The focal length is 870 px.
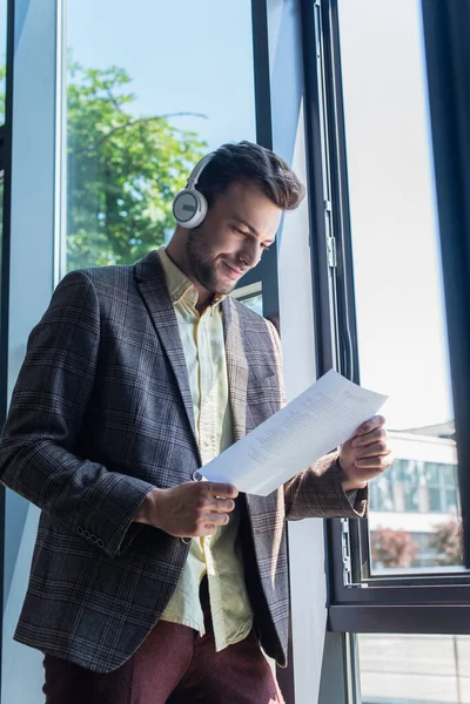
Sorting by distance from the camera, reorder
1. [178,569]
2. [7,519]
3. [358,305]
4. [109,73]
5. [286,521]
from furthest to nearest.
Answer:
1. [109,73]
2. [7,519]
3. [358,305]
4. [286,521]
5. [178,569]

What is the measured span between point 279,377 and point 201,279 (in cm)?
26

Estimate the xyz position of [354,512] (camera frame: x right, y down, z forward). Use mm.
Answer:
(222, 299, 1619)

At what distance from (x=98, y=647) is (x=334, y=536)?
732 millimetres

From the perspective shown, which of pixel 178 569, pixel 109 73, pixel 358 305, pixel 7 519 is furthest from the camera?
pixel 109 73

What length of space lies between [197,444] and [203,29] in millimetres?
1525

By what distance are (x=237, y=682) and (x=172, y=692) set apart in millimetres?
118

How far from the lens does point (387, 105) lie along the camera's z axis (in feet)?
6.63

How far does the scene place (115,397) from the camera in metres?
1.51

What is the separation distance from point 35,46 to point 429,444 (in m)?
2.02

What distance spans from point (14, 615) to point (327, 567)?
1.07 metres

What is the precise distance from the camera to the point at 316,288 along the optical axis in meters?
2.05

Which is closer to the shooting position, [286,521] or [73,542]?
[73,542]

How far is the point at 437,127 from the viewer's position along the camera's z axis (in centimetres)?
187

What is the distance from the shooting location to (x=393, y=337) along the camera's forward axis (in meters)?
1.94

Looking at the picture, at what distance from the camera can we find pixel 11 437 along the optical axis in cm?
147

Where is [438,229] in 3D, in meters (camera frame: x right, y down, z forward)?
(0.43, -0.26, 1.85)

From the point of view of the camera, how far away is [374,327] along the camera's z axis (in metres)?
1.99

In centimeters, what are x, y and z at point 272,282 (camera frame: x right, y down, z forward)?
(8, -16, 200)

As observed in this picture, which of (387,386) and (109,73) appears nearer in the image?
(387,386)

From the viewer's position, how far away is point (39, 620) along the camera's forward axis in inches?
55.4

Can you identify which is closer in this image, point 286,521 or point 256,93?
point 286,521

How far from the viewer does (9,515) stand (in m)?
2.54
